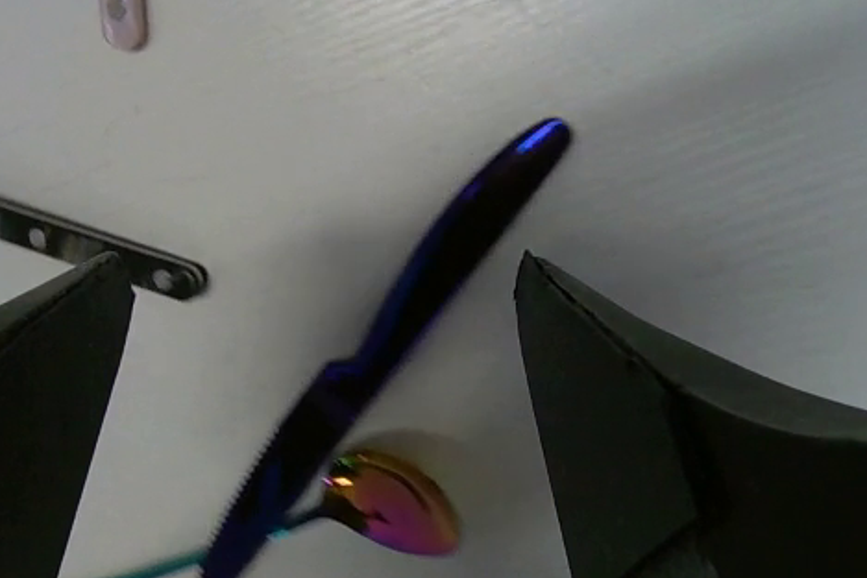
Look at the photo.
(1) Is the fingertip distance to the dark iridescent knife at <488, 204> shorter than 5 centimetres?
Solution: No.
